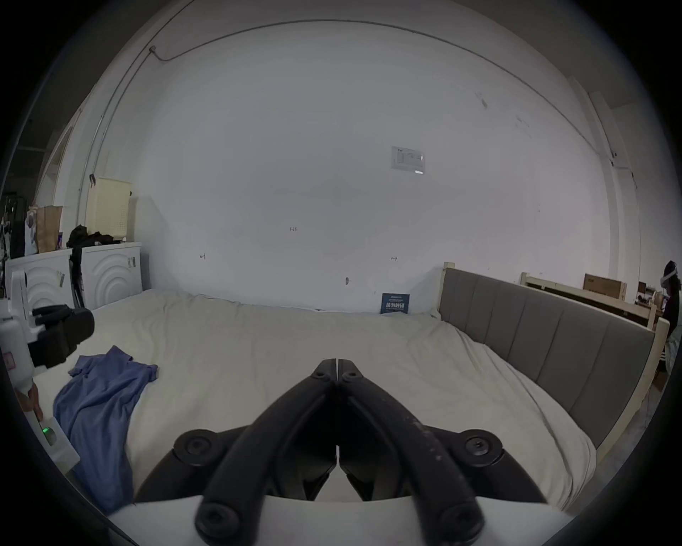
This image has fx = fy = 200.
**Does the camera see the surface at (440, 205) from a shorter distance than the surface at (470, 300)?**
no

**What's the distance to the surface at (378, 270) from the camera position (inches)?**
46.5

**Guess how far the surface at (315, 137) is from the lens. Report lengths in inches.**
41.8

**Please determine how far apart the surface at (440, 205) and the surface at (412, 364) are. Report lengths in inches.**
38.7

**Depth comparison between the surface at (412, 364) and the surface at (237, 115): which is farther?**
surface at (237, 115)

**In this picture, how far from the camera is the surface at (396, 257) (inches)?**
46.1

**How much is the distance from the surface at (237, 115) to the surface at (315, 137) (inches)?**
25.2

